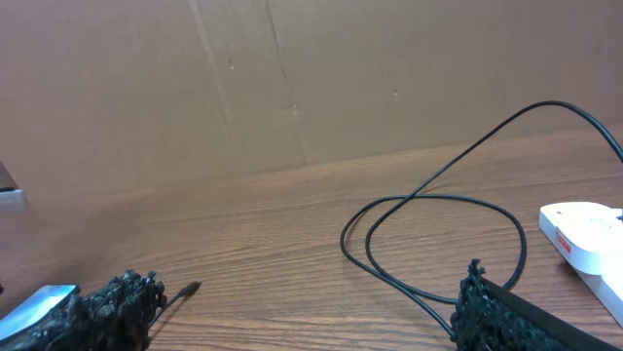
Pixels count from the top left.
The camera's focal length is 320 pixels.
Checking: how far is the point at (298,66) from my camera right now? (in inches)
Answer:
22.9
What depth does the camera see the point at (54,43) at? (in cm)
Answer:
65.2
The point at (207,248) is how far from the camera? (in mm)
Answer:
469
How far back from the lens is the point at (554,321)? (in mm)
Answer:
65
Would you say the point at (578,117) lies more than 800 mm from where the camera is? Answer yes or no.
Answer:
no
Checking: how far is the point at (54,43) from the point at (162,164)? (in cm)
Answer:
32.4
